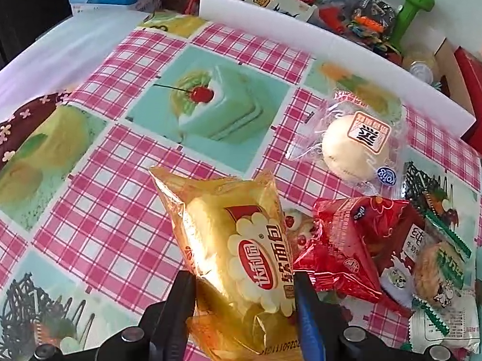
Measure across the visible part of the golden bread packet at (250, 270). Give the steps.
Real span ~ 3.7 cm
Opposite edges: (198, 283), (291, 260)
Span in the image = sqrt((291 - 198)**2 + (283 - 260)**2) = 96 px
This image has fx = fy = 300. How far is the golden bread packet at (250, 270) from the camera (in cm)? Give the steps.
Depth = focal length * real span / span in the image = 300 * 3.7 / 96 = 11.6 cm
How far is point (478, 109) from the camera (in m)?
0.341
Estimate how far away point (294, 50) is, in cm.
30.6
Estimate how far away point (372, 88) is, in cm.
30.0
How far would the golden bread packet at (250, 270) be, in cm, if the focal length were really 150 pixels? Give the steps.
Depth = focal length * real span / span in the image = 150 * 3.7 / 96 = 5.8 cm
